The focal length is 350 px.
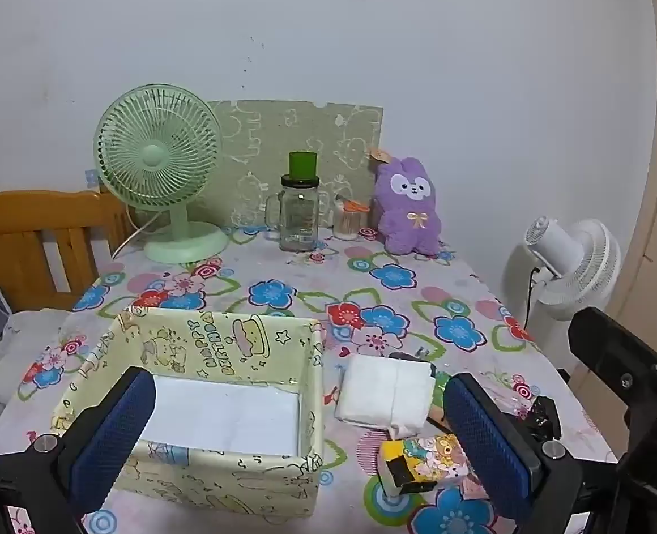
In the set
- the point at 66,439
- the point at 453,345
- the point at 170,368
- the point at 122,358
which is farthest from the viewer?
the point at 453,345

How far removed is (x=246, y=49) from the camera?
60.5cm

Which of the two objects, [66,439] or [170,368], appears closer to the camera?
[66,439]

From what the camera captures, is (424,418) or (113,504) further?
(424,418)

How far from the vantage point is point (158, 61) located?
1.902 ft

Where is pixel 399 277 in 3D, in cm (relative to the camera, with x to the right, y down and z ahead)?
(12.6, 1.9, 61.2)

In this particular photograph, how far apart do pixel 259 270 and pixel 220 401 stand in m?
0.31

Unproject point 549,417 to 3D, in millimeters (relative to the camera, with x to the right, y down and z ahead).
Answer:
(230, 151, 281)

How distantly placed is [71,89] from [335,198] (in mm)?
683

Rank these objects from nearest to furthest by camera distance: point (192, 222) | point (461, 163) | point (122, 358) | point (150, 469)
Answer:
1. point (150, 469)
2. point (122, 358)
3. point (192, 222)
4. point (461, 163)

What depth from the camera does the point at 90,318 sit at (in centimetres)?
42.8

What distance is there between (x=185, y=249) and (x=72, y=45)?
57.1 cm

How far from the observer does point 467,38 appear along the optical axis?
643 millimetres

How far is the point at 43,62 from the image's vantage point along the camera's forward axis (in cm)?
50.1

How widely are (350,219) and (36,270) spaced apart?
84.0 cm

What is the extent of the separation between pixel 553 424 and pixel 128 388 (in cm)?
37.4

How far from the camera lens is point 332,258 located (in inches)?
26.03

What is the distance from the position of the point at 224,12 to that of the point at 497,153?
2.361ft

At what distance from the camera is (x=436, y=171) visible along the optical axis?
31.09 inches

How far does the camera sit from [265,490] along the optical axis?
0.654 ft

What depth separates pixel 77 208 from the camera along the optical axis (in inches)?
25.66

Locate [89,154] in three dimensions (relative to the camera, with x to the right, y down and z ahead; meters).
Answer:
(-0.543, -0.265, 0.633)

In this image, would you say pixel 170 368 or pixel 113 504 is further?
pixel 170 368
